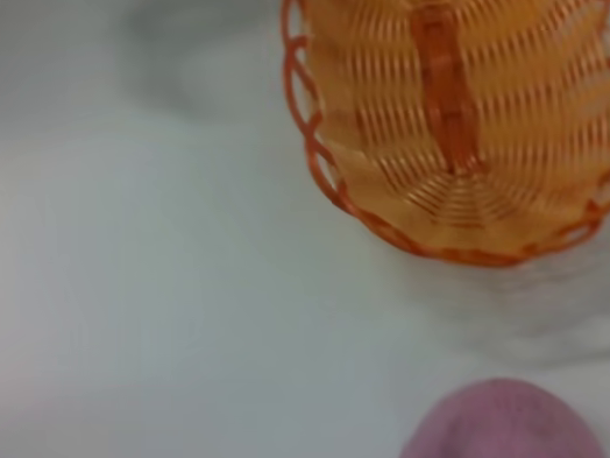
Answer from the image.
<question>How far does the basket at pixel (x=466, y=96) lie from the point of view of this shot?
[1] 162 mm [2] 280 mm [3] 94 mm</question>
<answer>2</answer>
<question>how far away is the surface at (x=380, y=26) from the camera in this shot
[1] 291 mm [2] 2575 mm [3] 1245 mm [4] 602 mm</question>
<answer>1</answer>
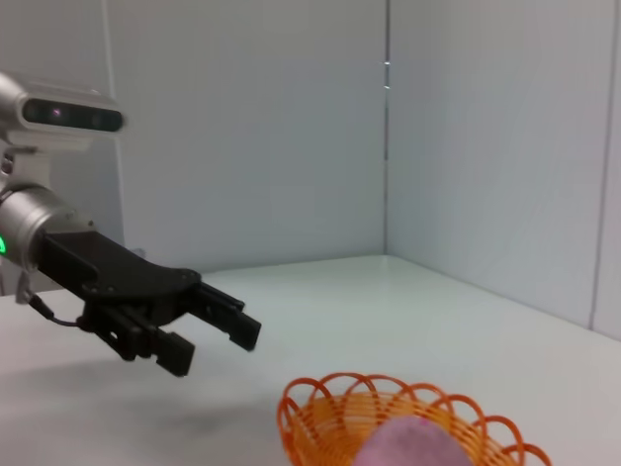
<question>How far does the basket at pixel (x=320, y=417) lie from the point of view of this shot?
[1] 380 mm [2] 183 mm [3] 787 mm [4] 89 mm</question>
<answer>1</answer>
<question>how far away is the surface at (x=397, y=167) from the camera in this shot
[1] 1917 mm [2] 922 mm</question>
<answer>2</answer>
